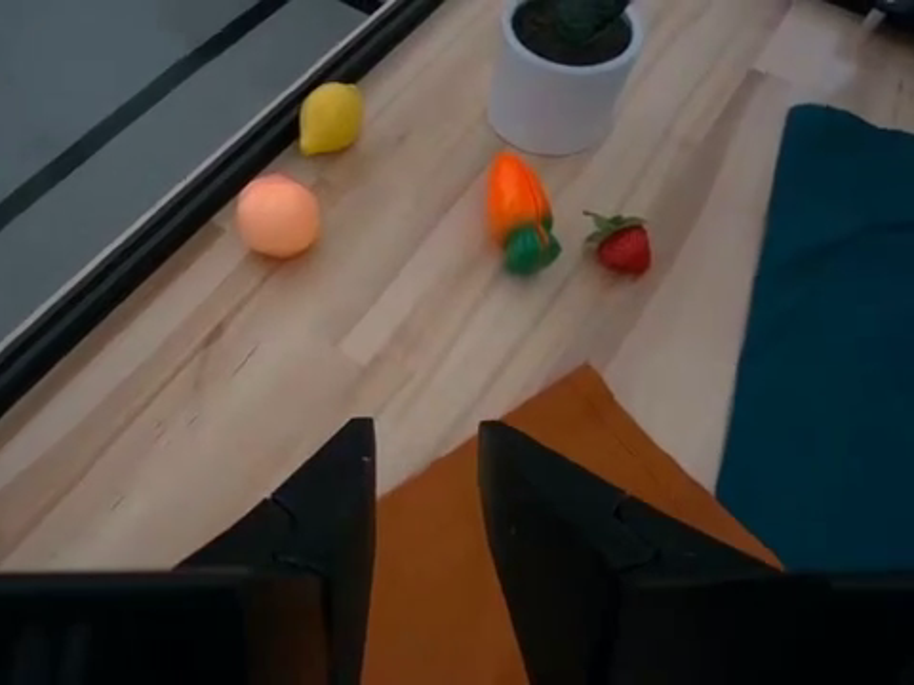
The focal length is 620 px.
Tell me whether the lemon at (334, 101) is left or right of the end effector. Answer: left
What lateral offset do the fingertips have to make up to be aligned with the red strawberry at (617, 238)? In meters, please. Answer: 0.145 m to the right
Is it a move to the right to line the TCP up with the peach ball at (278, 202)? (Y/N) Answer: N
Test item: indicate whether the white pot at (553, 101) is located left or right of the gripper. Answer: right
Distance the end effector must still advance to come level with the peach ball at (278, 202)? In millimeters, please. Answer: 296 mm
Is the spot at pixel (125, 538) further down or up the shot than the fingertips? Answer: down
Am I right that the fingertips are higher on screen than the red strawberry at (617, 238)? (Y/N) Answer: N
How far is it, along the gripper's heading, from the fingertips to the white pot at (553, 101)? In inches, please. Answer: 13.8 in
